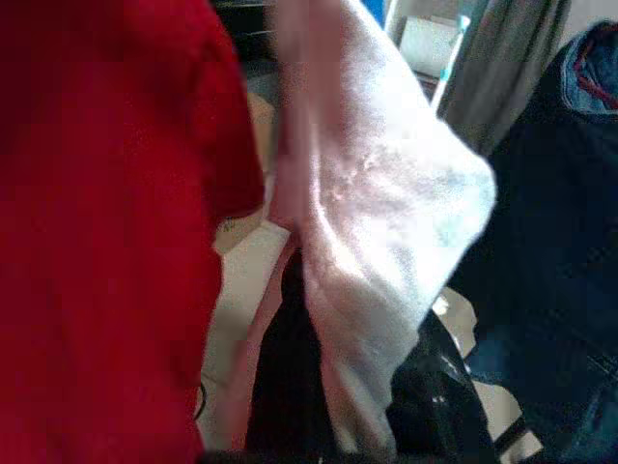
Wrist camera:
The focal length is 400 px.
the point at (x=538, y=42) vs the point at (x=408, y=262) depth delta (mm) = 1089
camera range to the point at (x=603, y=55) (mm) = 321
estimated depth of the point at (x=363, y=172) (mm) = 62
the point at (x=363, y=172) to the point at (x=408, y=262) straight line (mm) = 16
